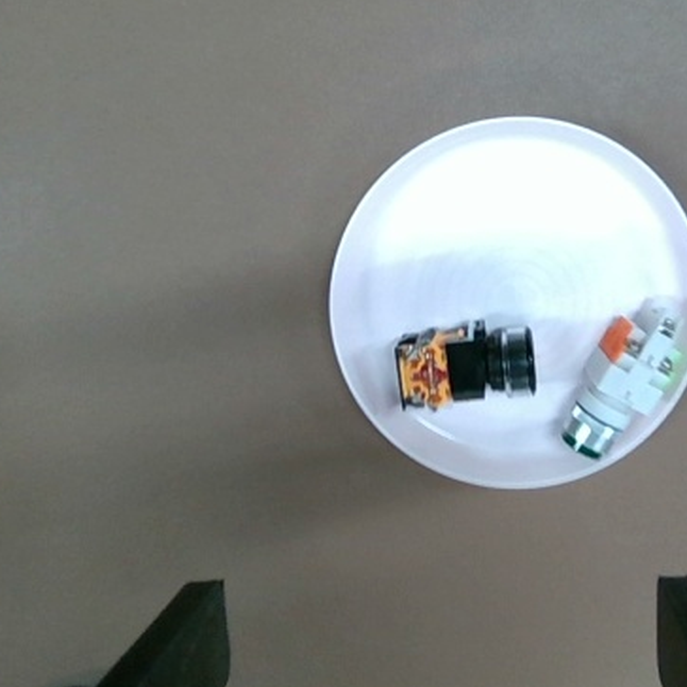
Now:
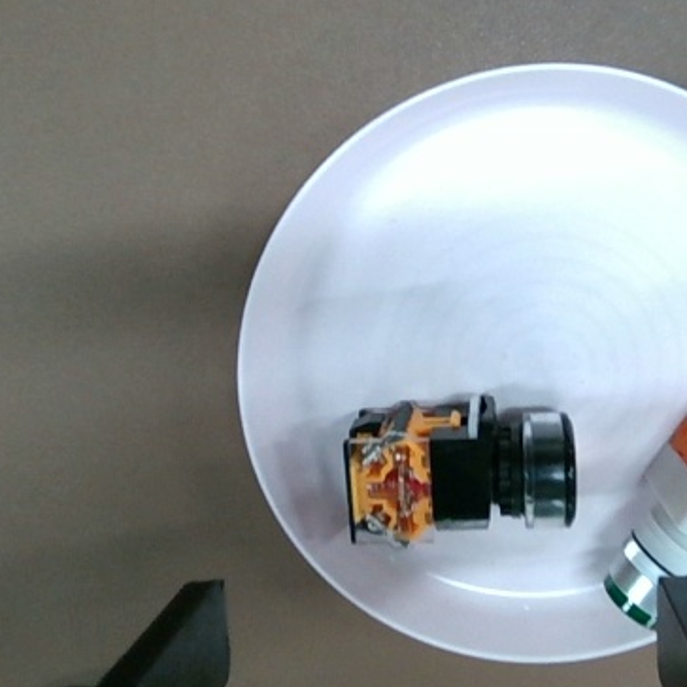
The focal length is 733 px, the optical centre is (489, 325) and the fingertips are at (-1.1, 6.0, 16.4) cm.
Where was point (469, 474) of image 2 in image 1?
[470, 364]
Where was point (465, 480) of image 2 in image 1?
[468, 368]
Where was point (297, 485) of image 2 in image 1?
[368, 381]
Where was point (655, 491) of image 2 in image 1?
[588, 373]
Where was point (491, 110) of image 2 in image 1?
[470, 147]
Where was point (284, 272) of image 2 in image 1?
[353, 251]
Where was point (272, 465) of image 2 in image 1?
[352, 368]
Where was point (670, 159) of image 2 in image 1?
[582, 168]
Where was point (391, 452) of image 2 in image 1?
[423, 352]
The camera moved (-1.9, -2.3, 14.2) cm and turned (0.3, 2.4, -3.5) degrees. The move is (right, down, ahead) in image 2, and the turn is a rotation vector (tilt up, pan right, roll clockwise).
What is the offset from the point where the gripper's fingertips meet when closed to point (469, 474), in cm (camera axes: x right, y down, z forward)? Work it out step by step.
In image 1: (470, 364)
Lens distortion: small
With the camera's turn undone = (470, 364) rotated by (-0.3, -2.4, 3.5) degrees = (437, 366)
Parallax in y = 366 − 474 = -108 px
Pixels from centre = 366 − 325 = 41 px
Depth = (focal length × move down − pixels from centre × move ahead) / parallax = (733 × (-2.3) − 41 × 14.2) / (-108) = (-1685.9 − 582.2) / (-108) = -2268.1 / (-108) = 21.0 cm
Right of the camera = (x − centre x) × depth / focal length = (469 − 489) × 21.0 / 733 = -0.6 cm
Down from the camera = (y − centre y) × depth / focal length = (474 − 325) × 21.0 / 733 = 4.3 cm
From the fingertips = (right, down, depth) − fingertips = (-0.6, 4.3, 21.0) − (-1.1, 6.0, 16.4) = (0.5, -1.7, 4.6) cm
If I closed now, would that point be between the fingertips? no
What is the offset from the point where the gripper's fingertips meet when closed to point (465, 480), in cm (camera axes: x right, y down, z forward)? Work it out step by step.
In image 1: (468, 368)
Lens distortion: small
With the camera's turn undone = (468, 368) rotated by (-0.3, -2.4, 3.5) degrees = (435, 370)
Parallax in y = 370 − 480 = -110 px
Pixels from centre = 370 − 325 = 45 px
Depth = (focal length × move down − pixels from centre × move ahead) / parallax = (733 × (-2.3) − 45 × 14.2) / (-110) = (-1685.9 − 639) / (-110) = -2324.9 / (-110) = 21.1 cm
Right of the camera = (x − centre x) × depth / focal length = (465 − 489) × 21.1 / 733 = -0.7 cm
Down from the camera = (y − centre y) × depth / focal length = (480 − 325) × 21.1 / 733 = 4.5 cm
From the fingertips = (right, down, depth) − fingertips = (-0.7, 4.5, 21.1) − (-1.1, 6.0, 16.4) = (0.4, -1.5, 4.7) cm
If I closed now, would that point be between the fingertips? no
